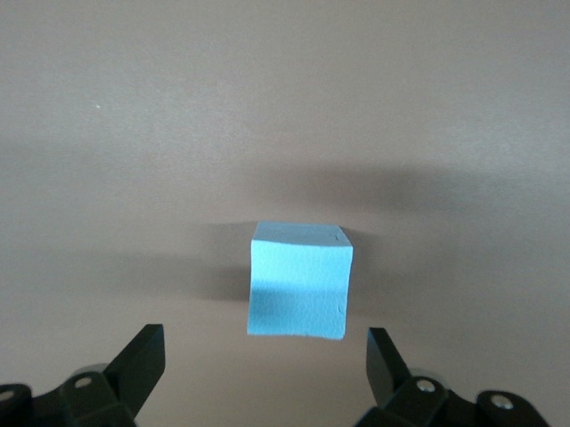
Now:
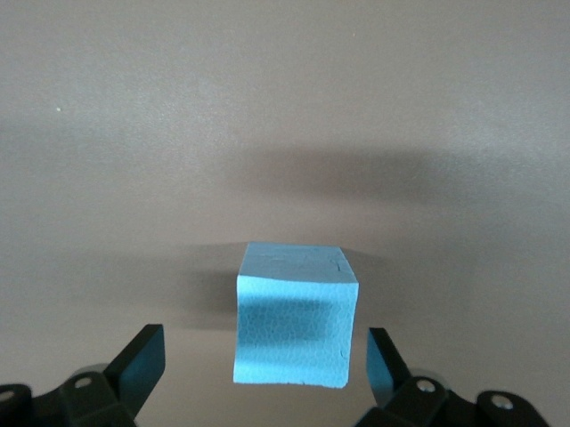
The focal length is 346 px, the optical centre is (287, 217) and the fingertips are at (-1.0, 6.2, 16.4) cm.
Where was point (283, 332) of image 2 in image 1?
[289, 289]
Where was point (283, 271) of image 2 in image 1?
[289, 239]
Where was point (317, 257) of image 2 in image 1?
[318, 231]
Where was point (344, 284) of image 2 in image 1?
[340, 247]
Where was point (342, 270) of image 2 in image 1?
[339, 239]
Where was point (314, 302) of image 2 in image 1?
[316, 262]
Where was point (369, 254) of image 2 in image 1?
[364, 232]
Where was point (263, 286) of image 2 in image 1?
[272, 249]
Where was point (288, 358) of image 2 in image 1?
[293, 313]
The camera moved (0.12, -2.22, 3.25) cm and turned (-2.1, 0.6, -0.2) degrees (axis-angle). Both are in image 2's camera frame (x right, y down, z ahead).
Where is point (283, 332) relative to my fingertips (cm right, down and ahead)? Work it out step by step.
Same point in image 1: (289, 289)
Lens distortion: small
With the camera's turn undone = (289, 289) rotated by (2.1, -0.6, 0.2) degrees = (285, 276)
Shift in y = 276 − 332 = -56 px
Pixels from centre = 276 − 217 = 59 px
Depth = (focal length × move down − pixels from centre × move ahead) / shift = (346 × (-2.22) − 59 × 3.25) / (-56) = (-768.12 − 191.75) / (-56) = -959.87 / (-56) = 17.1 cm
Right of the camera = (x − centre x) × depth / focal length = (283 − 287) × 17.1 / 346 = -0.2 cm
Down from the camera = (y − centre y) × depth / focal length = (332 − 217) × 17.1 / 346 = 5.7 cm
Offset = (right, down, depth) − fingertips = (-0.2, 5.7, 17.1) − (-1.0, 6.2, 16.4) = (0.8, -0.5, 0.7) cm
If I closed now, would that point be between the fingertips? maybe
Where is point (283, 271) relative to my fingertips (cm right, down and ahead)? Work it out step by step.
Same point in image 1: (289, 239)
Lens distortion: small
With the camera's turn undone = (289, 239) rotated by (2.1, -0.6, 0.2) degrees = (285, 226)
Shift in y = 226 − 271 = -45 px
Pixels from centre = 226 − 217 = 9 px
Depth = (focal length × move down − pixels from centre × move ahead) / shift = (346 × (-2.22) − 9 × 3.25) / (-45) = (-768.12 − 29.25) / (-45) = -797.37 / (-45) = 17.7 cm
Right of the camera = (x − centre x) × depth / focal length = (283 − 287) × 17.7 / 346 = -0.2 cm
Down from the camera = (y − centre y) × depth / focal length = (271 − 217) × 17.7 / 346 = 2.8 cm
Offset = (right, down, depth) − fingertips = (-0.2, 2.8, 17.7) − (-1.0, 6.2, 16.4) = (0.8, -3.4, 1.3) cm
If I closed now, would that point be between the fingertips? no
